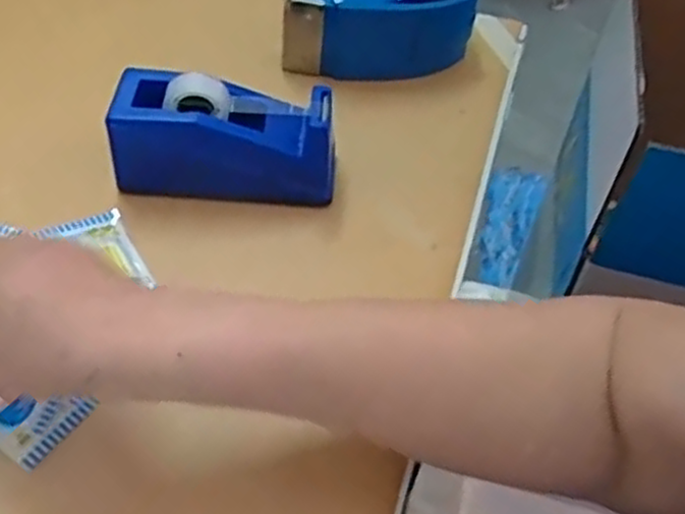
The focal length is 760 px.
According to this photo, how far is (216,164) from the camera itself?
1.656ft

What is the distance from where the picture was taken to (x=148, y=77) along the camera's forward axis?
503 mm

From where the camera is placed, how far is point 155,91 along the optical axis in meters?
0.496

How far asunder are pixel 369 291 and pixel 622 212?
0.168 metres

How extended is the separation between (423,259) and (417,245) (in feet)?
0.042

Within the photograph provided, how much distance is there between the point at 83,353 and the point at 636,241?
1.183 feet

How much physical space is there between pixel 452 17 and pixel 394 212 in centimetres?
17.8

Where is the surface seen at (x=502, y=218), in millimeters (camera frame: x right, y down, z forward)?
(244, -61, 1190)

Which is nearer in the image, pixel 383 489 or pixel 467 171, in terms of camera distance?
pixel 383 489

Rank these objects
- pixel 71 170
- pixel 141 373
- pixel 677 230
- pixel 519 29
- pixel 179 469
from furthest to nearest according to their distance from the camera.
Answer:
pixel 519 29 > pixel 71 170 > pixel 677 230 > pixel 179 469 > pixel 141 373

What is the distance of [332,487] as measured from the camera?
40.9 centimetres

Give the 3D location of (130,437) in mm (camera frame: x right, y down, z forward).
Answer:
(-112, 95, 404)

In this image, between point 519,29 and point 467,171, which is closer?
point 467,171

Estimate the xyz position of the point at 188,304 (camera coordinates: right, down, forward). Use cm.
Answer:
(-6.9, 2.1, 34.1)

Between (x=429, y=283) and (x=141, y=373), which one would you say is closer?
(x=141, y=373)

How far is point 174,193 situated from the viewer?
20.46 inches

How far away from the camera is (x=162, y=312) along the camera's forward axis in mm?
333

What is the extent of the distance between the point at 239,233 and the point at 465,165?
17.8 centimetres

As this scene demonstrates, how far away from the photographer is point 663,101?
2.415 ft

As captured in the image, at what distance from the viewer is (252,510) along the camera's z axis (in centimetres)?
40.8

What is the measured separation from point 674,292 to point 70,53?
0.569 m

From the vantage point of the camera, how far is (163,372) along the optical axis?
0.314m

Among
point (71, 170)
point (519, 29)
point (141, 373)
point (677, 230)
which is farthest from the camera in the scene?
point (519, 29)
